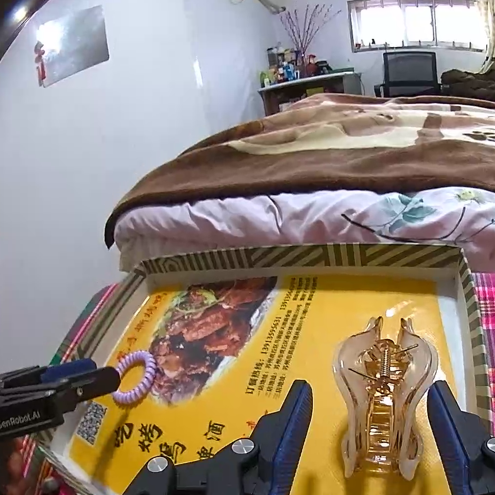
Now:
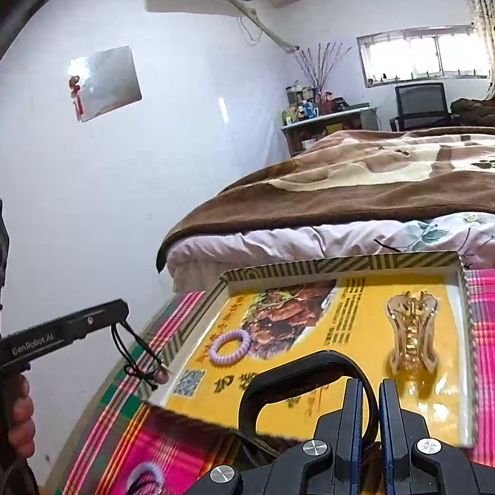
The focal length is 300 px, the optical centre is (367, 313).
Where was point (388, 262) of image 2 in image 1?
[352, 255]
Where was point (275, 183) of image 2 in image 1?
[236, 145]
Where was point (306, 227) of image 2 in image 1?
[262, 196]
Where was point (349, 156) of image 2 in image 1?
[325, 117]
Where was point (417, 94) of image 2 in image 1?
[406, 62]
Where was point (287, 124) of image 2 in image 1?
[265, 86]
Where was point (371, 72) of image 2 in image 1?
[359, 37]
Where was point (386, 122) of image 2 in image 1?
[370, 88]
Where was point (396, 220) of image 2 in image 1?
[371, 191]
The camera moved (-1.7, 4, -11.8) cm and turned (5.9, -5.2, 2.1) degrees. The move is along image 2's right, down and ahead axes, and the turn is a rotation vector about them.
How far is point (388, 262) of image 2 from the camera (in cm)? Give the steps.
In image 1: (352, 255)
Lens distortion: small
Without the rotation = (352, 255) rotated by (-5.9, 5.2, -2.1) degrees = (378, 287)
Parallax in y = 287 − 262 = 25 px
Pixels from centre = 287 − 313 = -26 px
Depth = (focal length × move down − pixels from centre × move ahead) ÷ parallax = (300 × 4 − (-26) × (-11.8)) ÷ 25 = (1200 − 306.8) ÷ 25 = 893.2 ÷ 25 = 35.7 cm
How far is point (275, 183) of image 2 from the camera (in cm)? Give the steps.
In image 1: (236, 145)
Lens distortion: too large to triangulate
Depth by eye ≈ 85.8 cm
